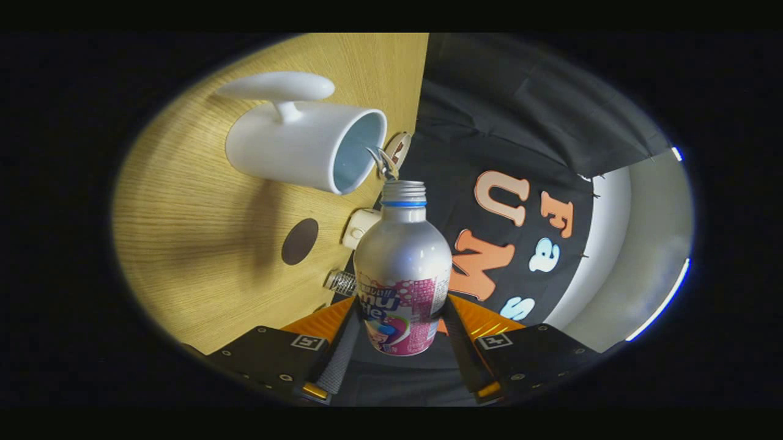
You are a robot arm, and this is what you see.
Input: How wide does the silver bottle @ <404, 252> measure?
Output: about 6.0 cm
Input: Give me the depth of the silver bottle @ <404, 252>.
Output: about 10.7 cm
